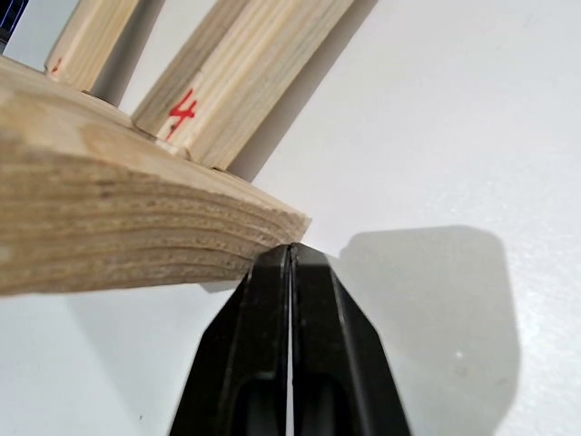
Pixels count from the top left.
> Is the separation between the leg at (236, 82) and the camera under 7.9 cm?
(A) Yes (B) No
B
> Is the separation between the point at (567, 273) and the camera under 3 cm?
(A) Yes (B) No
B
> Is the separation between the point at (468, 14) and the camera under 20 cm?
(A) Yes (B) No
A
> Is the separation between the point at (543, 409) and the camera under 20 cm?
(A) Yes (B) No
A
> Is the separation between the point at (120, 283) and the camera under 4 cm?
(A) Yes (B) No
B
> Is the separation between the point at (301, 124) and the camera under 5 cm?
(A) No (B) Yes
A
